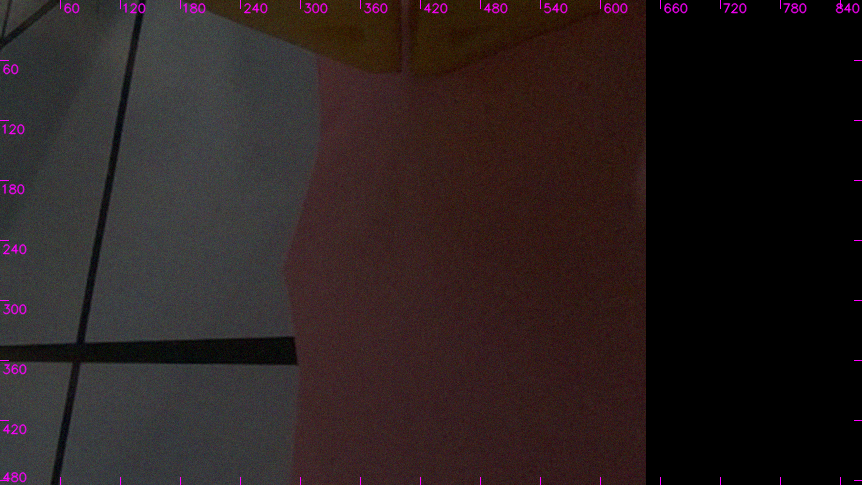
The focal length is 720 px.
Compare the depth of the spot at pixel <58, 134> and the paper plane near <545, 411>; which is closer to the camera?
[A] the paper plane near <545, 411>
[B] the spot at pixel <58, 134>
[A] the paper plane near <545, 411>
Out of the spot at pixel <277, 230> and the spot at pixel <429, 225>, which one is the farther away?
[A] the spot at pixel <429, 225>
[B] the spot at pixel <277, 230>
[B] the spot at pixel <277, 230>
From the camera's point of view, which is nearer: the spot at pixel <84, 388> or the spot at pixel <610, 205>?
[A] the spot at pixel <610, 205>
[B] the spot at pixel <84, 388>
[A] the spot at pixel <610, 205>
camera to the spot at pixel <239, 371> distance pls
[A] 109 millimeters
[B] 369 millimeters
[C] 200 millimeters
[A] 109 millimeters
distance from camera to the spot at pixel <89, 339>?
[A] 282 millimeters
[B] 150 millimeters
[B] 150 millimeters
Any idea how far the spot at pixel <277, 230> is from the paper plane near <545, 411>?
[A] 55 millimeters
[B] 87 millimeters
[A] 55 millimeters
